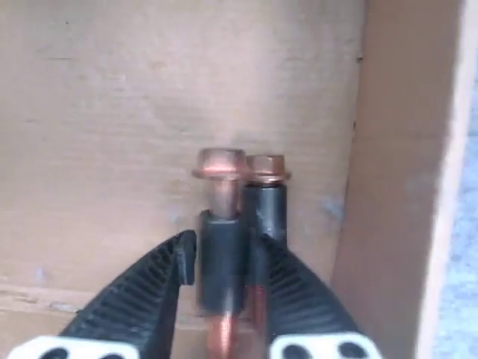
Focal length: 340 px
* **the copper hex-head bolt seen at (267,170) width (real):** 11 millimeters
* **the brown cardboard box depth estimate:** 153 millimeters
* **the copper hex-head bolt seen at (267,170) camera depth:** 127 millimeters
